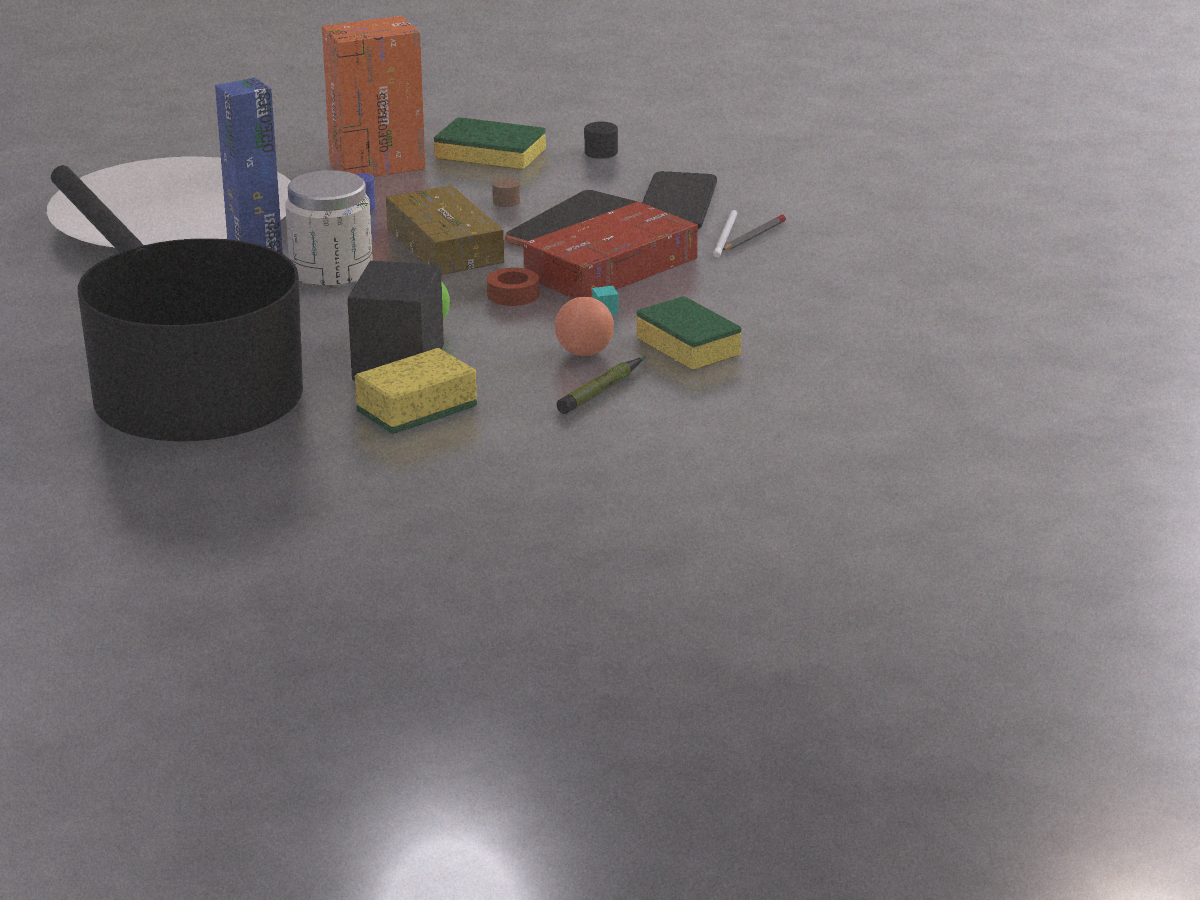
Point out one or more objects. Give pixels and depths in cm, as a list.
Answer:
- cylinder (506, 192): 275.3 cm
- pencil (755, 232): 267.8 cm

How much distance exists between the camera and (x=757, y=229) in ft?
8.799

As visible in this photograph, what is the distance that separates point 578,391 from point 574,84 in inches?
35.00

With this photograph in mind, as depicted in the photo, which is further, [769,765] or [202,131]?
[202,131]

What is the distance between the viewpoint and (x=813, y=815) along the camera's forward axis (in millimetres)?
1759

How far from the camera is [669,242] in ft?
8.507

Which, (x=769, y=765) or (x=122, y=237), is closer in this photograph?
(x=769, y=765)

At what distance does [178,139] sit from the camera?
2.954 meters

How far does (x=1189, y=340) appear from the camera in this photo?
2.447m

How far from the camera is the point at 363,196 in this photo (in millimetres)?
2553

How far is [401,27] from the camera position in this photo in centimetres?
280.2

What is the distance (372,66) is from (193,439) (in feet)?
2.205

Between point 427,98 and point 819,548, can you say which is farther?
point 427,98

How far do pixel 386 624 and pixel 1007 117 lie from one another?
1321mm

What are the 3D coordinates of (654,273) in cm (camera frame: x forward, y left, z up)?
(259.3, -5.6, 18.1)

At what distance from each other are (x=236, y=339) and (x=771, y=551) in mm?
521

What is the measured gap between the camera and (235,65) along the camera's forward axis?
318.8 centimetres

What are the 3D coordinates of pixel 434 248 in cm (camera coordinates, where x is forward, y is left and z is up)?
(258.3, 16.9, 20.6)
